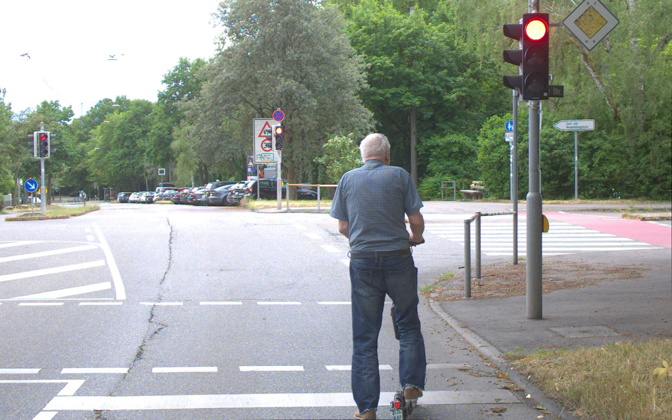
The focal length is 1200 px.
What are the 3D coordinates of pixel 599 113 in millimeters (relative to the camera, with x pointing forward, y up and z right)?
(44021, 3343, 9763)

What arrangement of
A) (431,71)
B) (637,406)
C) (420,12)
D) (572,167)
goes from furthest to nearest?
(420,12) → (431,71) → (572,167) → (637,406)

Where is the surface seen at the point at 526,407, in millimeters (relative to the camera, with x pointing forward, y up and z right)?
(8107, -1354, 1301)

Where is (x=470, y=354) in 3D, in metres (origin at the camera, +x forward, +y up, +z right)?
(10.57, -1.30, 1.21)

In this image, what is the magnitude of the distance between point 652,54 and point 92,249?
26210 millimetres

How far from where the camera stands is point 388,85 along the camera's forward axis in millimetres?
61786

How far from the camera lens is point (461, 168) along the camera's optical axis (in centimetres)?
5995

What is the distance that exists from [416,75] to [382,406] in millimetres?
53722

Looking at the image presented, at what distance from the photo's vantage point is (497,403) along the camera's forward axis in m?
8.31

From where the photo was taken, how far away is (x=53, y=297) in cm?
1494

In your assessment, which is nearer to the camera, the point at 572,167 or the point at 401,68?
the point at 572,167

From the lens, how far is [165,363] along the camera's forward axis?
1002 cm

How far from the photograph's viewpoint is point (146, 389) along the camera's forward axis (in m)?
8.83

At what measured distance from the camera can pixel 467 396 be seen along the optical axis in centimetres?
862

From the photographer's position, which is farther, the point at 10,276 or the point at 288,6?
the point at 288,6

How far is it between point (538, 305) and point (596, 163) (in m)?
30.5

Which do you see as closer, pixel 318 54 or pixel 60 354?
pixel 60 354

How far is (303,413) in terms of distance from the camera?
7.96m

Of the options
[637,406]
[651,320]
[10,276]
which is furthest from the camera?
[10,276]

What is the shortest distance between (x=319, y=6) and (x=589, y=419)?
46.3 metres

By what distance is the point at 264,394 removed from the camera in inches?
338

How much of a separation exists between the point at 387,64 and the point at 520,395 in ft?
172

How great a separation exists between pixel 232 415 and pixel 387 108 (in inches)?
2224
